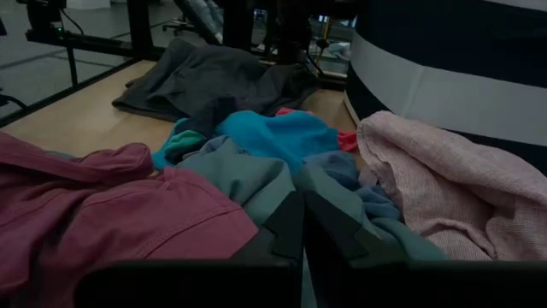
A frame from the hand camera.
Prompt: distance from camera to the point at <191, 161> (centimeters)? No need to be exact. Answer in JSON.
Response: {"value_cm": 20}

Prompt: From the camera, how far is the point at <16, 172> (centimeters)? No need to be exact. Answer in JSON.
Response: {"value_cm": 16}

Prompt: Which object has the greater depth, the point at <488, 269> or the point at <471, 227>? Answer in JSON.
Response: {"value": "point at <471, 227>"}

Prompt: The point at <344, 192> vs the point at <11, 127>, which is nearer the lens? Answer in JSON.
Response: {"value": "point at <344, 192>"}

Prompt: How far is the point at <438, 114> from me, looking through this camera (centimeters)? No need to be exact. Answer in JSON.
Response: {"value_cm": 33}

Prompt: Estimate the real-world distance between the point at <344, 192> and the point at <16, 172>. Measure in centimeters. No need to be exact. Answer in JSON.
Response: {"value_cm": 21}

